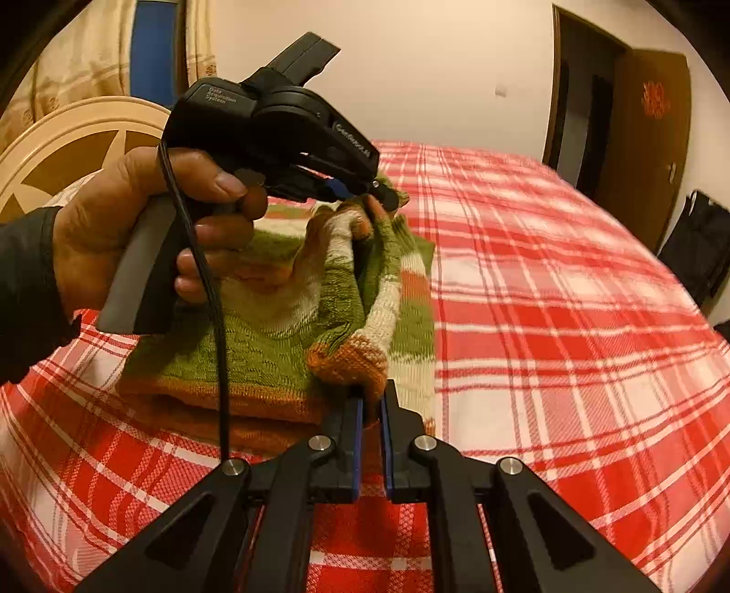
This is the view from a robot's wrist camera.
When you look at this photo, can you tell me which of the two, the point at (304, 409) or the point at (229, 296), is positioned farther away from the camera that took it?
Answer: point at (229, 296)
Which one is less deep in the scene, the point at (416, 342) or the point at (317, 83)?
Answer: point at (416, 342)
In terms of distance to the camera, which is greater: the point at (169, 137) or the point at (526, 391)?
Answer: point at (526, 391)
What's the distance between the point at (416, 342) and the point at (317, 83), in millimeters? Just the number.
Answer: 2024
